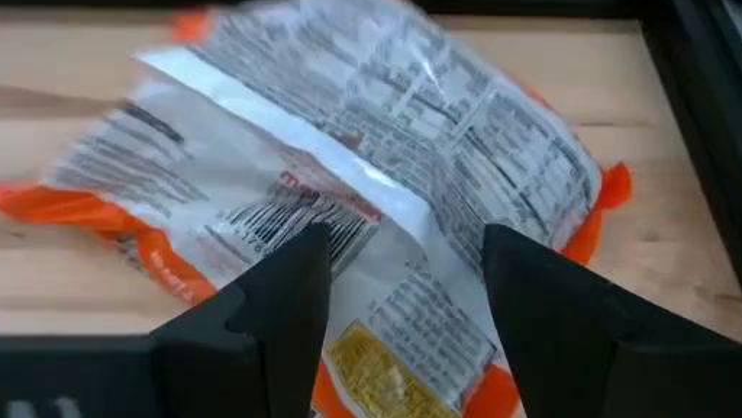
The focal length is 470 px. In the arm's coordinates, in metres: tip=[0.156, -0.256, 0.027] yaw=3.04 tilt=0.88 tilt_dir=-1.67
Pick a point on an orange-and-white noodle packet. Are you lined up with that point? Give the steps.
Orange-and-white noodle packet: at (345, 176)
Spot straight below the gripper: (408, 254)
Gap right in the picture ~ -0.016 m
Gap up in the picture ~ 0.016 m
Picture right, in the arm's axes = (cos(yaw), sin(yaw)) = (cos(3.04), sin(3.04)) = (-0.995, 0.101)
Picture up, in the arm's axes = (-sin(yaw), cos(yaw)) = (-0.101, -0.995)
Move = gap right * picture right + gap up * picture up = -0.016 * (-0.995, 0.101) + 0.016 * (-0.101, -0.995) = (0.014, -0.018) m
New position = tip + move = (0.156, -0.256) + (0.014, -0.018) = (0.170, -0.274) m
Length of the move = sqrt(0.014**2 + (-0.018)**2) = 0.023 m
Lined up (within 0.02 m)? 0.023 >= 0.02, so no
